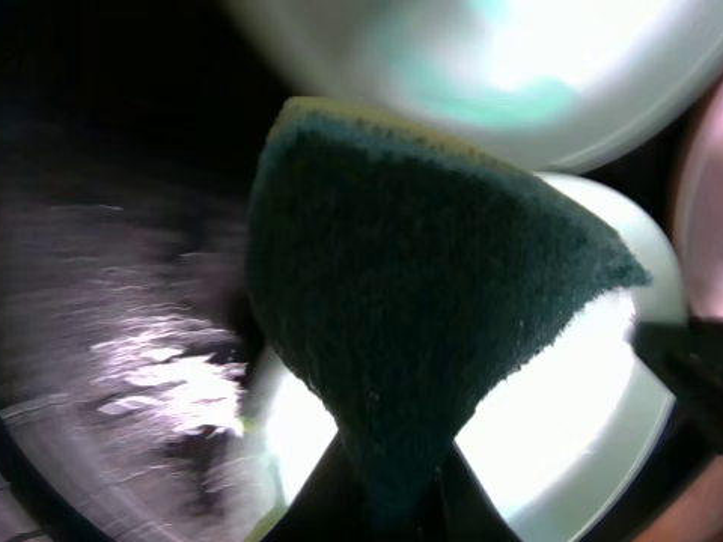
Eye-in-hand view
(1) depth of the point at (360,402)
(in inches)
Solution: 2.7
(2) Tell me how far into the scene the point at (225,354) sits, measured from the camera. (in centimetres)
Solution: 15.4
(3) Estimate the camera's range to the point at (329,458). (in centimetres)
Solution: 7.5
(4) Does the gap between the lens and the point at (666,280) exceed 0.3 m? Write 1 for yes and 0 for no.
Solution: 0
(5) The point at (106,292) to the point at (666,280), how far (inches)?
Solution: 8.1
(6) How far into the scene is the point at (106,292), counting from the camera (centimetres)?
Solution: 13.6
